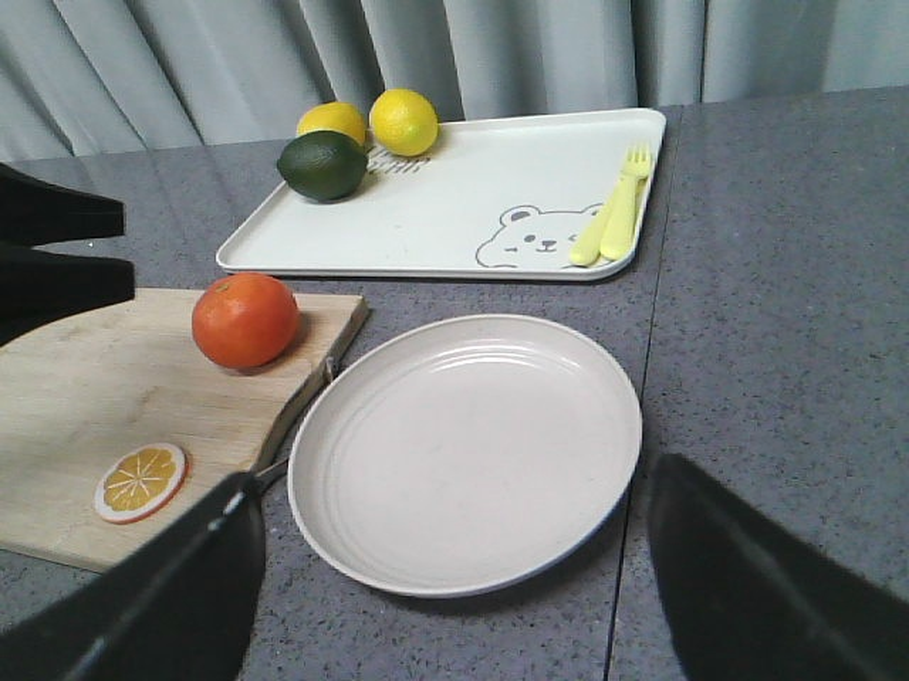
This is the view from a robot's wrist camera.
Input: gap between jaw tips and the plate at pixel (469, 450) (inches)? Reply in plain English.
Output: Straight-line range from the fingertips to the plate at pixel (469, 450): 11.4 in.
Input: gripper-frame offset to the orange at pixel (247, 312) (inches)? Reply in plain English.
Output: Measured from the fingertips in gripper coordinates, the orange at pixel (247, 312) lies 5.5 in to the left, 3.3 in down and 13.2 in forward.
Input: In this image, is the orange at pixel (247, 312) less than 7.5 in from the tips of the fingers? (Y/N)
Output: N
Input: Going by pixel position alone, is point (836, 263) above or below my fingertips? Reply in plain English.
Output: In the shot, point (836, 263) is above the fingertips.
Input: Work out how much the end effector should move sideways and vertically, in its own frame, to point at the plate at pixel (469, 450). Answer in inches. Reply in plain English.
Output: The alignment correction needed for the plate at pixel (469, 450) in the end effector's frame is 0.2 in to the right and 5.5 in down.
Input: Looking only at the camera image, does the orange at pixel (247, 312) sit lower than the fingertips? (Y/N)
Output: N.
